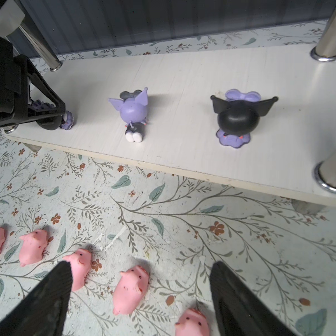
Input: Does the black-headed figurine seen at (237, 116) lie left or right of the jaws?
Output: right
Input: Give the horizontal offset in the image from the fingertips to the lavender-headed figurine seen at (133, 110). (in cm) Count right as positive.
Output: -0.7
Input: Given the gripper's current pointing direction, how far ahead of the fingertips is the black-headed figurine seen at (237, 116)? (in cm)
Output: 10.7
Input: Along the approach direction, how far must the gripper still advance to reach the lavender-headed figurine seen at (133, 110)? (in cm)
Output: 17.1
